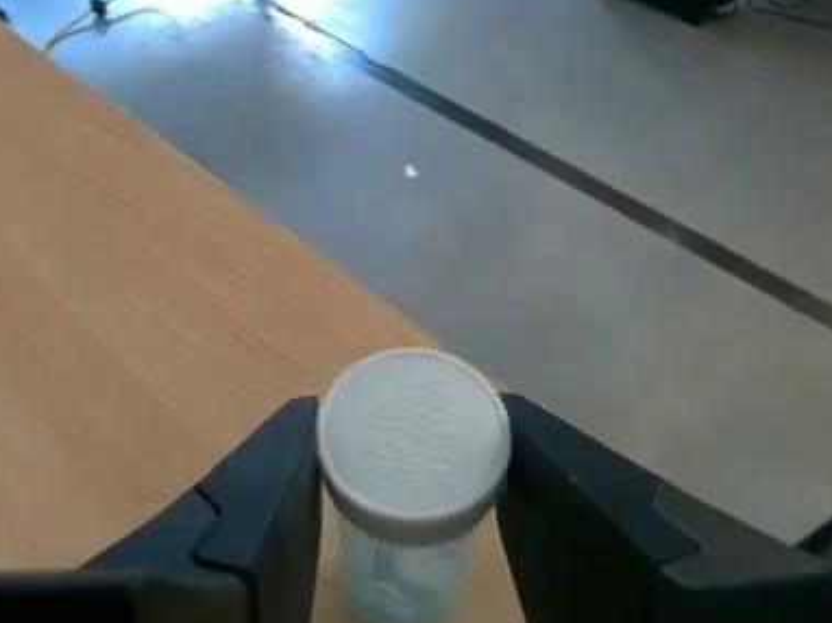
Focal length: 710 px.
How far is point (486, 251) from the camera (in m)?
1.55
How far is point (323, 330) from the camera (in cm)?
18.2
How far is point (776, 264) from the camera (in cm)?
156.5
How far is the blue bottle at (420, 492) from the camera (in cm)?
8.8
